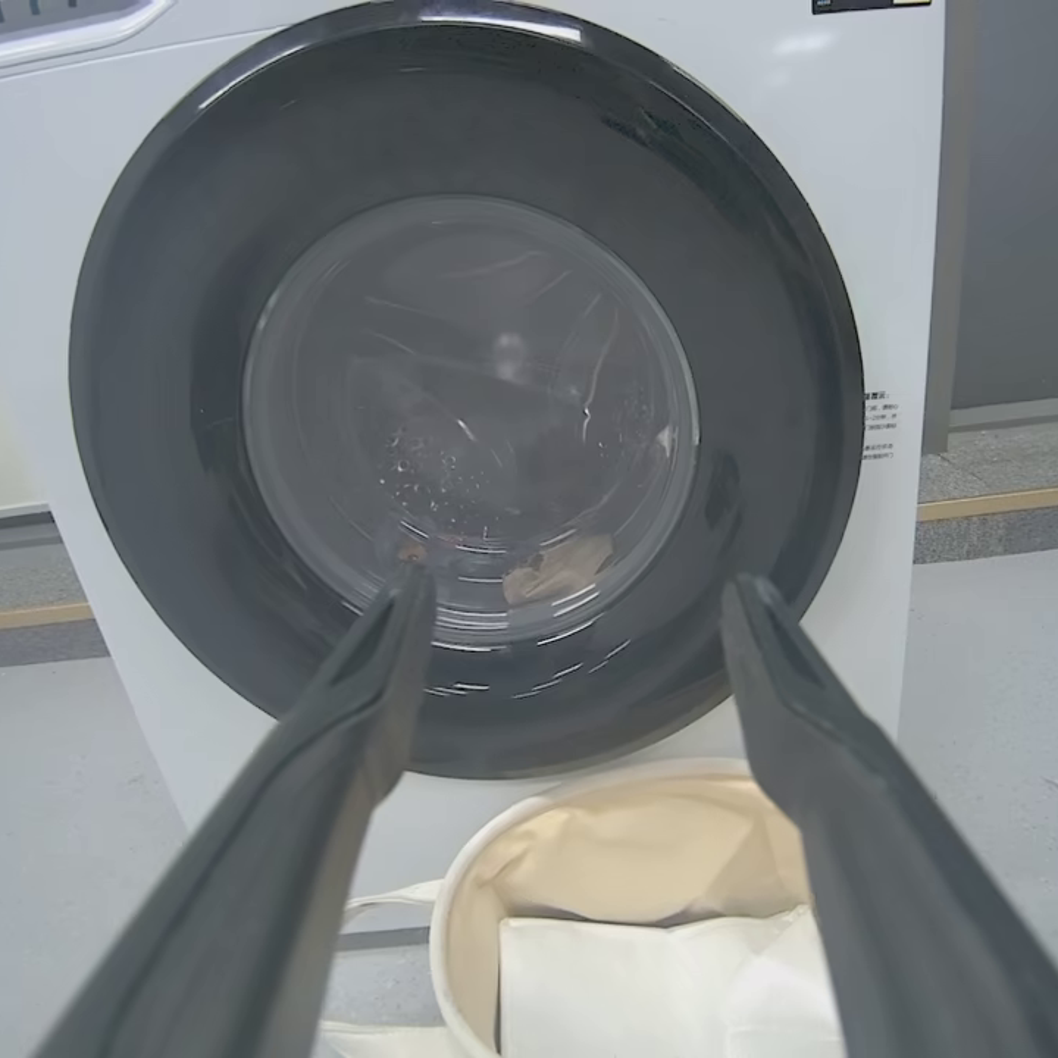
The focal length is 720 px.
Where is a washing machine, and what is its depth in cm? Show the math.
Position in the image: (445, 274)
Edges: (25, 445), (917, 445)
Span in the image = 917 - 25 = 892 px
True span: about 61.2 cm
Depth = focal length * true span / span in the image = 720 * 61.2 / 892 = 49.4 cm
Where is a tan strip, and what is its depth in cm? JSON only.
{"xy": [47, 614], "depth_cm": 128.8}
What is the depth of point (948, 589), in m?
1.24
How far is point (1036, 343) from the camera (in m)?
1.49
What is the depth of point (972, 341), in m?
1.50
